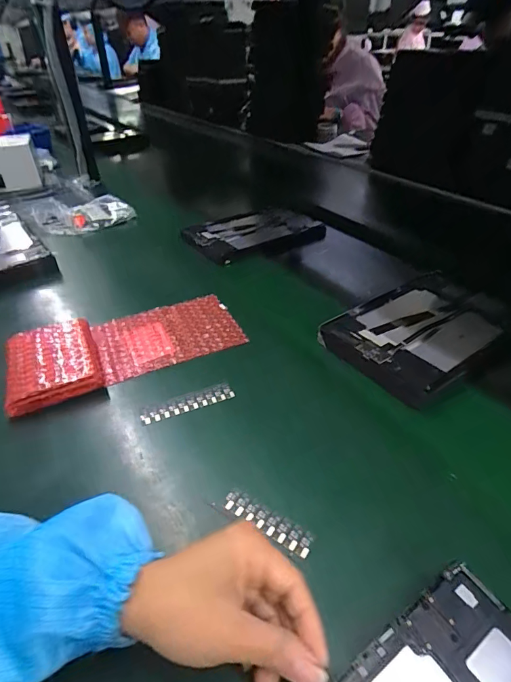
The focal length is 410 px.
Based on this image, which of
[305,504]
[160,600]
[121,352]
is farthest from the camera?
[121,352]

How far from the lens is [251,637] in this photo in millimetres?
217

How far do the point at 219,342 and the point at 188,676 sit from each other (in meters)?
0.327

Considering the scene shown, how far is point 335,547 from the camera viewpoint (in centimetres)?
31.8

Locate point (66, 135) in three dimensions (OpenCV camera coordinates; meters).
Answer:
(-0.830, -0.901, 1.776)

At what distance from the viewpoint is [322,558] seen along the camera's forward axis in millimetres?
310

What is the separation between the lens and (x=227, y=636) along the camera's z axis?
0.215 m

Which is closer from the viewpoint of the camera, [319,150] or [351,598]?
[351,598]

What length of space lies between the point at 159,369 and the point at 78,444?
0.119m

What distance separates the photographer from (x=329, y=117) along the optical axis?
1568mm

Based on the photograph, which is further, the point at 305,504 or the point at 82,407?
the point at 82,407

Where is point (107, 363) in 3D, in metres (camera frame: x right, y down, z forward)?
(-0.176, 0.027, 0.483)

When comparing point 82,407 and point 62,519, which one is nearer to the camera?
point 62,519

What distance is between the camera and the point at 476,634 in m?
0.245

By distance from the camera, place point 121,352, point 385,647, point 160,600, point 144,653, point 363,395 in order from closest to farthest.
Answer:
point 160,600
point 385,647
point 144,653
point 363,395
point 121,352

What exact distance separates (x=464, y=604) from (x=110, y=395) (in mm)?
365

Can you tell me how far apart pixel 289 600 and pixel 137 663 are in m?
0.115

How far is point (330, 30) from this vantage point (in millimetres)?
1650

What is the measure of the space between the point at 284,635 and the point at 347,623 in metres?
0.066

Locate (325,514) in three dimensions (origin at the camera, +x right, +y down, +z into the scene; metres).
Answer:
(0.059, 0.147, 0.344)

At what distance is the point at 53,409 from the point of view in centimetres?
43.4

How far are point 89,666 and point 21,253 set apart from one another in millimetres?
609

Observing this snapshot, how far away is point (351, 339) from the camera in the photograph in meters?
0.479
